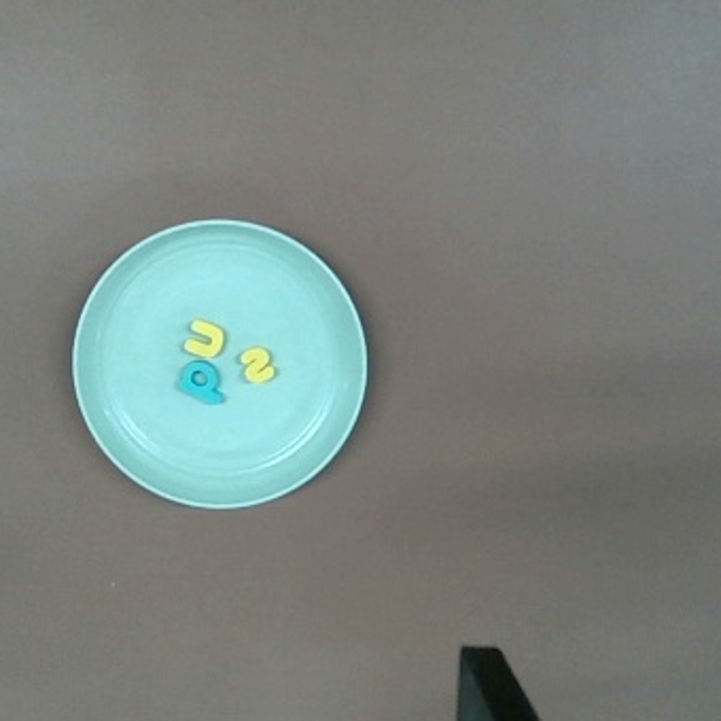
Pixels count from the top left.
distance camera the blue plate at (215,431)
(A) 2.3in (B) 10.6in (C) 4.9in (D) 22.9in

(D)

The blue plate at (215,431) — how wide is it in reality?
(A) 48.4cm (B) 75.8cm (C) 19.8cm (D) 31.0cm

(C)

